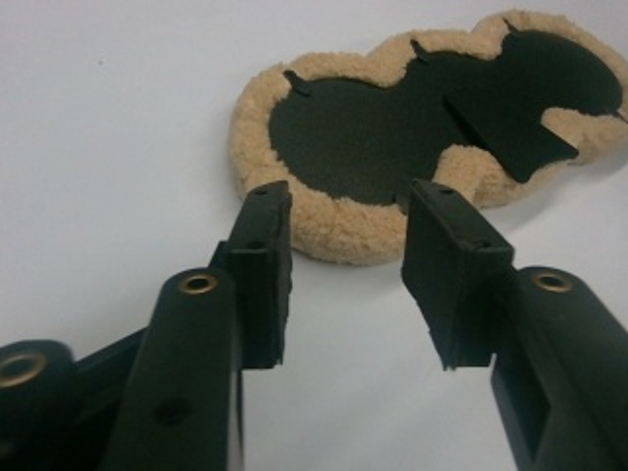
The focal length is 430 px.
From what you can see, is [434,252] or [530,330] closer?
[530,330]

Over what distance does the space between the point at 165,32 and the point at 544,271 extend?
0.930 ft

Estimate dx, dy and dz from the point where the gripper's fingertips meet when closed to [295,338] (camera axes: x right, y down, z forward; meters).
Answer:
(-0.015, 0.050, 0.079)

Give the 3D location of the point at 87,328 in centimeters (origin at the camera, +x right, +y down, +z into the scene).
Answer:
(-9.2, 3.8, 17.3)

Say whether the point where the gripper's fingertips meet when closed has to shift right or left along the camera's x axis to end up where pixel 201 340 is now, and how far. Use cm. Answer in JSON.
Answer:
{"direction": "left", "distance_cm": 2.4}

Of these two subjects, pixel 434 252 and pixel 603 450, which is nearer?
pixel 603 450

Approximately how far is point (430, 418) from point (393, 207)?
0.308ft

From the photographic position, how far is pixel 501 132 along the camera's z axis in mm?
236

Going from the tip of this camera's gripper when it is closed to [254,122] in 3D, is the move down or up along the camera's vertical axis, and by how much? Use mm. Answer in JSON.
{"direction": "up", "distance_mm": 51}

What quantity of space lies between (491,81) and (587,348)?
0.246 metres

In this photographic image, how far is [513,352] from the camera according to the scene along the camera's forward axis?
73 mm

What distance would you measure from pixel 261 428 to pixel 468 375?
94mm

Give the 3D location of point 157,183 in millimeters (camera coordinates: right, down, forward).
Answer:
(-79, -26, 217)

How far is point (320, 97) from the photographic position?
0.233 m

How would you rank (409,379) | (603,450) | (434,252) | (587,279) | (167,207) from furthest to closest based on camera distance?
(587,279) → (167,207) → (409,379) → (434,252) → (603,450)

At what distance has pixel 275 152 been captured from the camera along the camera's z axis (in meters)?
0.206

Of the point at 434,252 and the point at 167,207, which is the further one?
the point at 167,207

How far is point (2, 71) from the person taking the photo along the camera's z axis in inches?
9.40

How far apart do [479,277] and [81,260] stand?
172mm

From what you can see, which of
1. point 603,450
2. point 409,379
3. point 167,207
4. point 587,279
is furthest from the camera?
point 587,279

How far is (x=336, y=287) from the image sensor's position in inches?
7.98

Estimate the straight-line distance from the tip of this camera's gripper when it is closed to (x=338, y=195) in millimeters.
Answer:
92

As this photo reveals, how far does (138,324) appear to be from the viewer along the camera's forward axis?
0.584ft

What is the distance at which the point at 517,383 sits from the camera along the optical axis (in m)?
0.071

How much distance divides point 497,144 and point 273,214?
178 millimetres

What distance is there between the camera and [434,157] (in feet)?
0.731

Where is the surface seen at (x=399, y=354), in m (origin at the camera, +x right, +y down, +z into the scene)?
(0.038, 0.053, 0.190)
